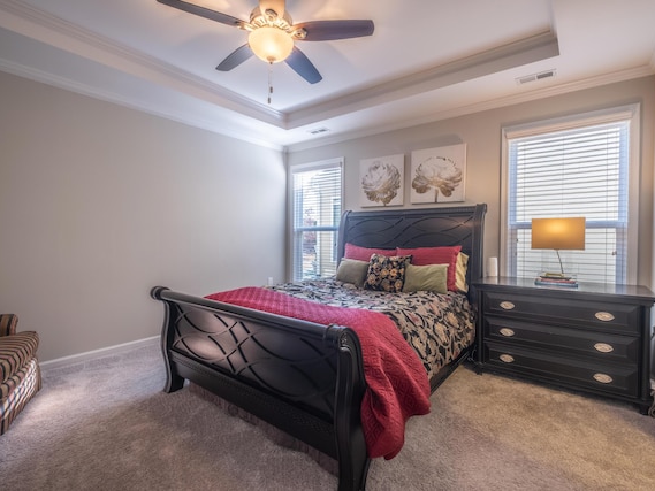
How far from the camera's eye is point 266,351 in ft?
6.19

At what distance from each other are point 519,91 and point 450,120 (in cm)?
73

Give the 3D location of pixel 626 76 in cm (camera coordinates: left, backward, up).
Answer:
(-255, -272, 144)

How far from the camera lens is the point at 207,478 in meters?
1.65

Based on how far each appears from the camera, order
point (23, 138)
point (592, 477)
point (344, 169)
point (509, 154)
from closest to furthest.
point (592, 477), point (23, 138), point (509, 154), point (344, 169)

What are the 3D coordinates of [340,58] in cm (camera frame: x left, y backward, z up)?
(-11, -289, 169)

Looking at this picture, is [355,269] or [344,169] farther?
[344,169]

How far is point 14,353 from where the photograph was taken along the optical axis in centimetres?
211

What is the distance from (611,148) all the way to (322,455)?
136 inches

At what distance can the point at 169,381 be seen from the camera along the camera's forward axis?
100 inches

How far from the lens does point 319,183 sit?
4919 millimetres

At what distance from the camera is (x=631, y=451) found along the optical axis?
6.01ft

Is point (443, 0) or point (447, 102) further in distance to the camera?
point (447, 102)

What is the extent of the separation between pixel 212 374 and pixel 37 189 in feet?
7.69

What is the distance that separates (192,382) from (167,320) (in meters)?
0.51

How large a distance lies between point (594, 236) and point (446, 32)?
2227 millimetres

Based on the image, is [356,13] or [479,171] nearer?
[356,13]

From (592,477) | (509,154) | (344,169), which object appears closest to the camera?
(592,477)

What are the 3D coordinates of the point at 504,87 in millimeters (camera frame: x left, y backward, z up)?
(-1693, -3057, 1504)

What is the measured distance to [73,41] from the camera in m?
2.50

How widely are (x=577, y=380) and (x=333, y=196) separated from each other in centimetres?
344

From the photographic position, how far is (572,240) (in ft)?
8.50

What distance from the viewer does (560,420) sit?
2143 mm
